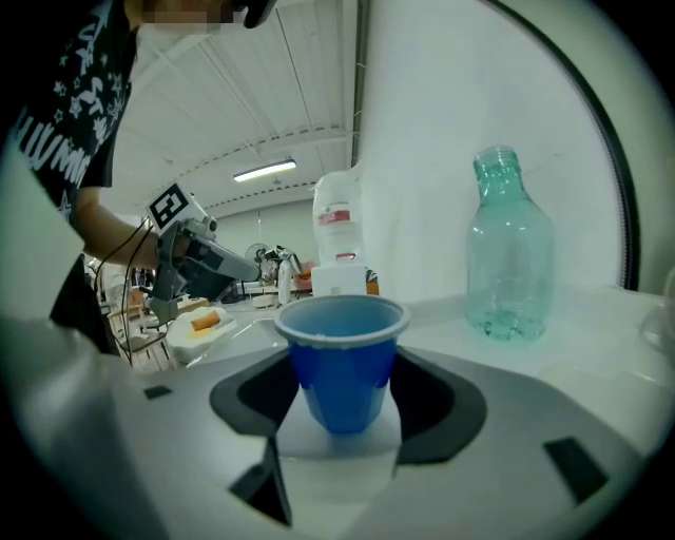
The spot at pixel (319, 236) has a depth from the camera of 0.87 m.
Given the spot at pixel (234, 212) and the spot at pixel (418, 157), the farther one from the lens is the spot at pixel (234, 212).
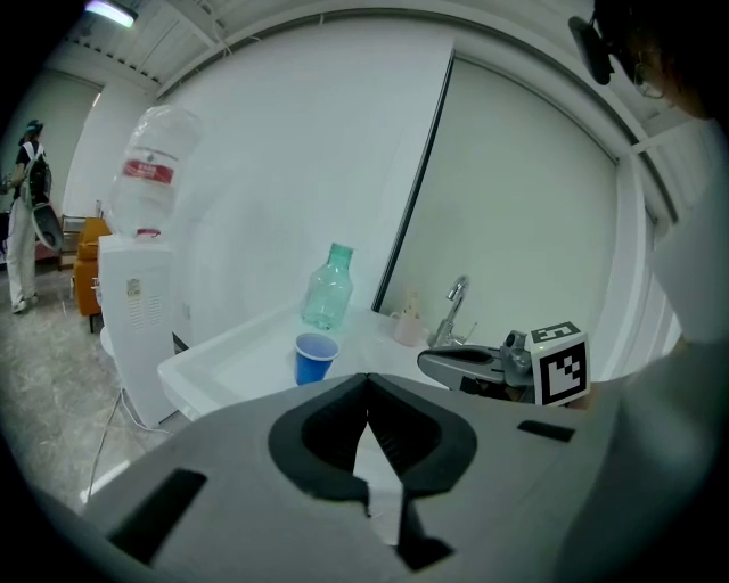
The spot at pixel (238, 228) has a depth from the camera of 0.66 m.
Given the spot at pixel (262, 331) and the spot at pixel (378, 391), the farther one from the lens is the spot at pixel (262, 331).
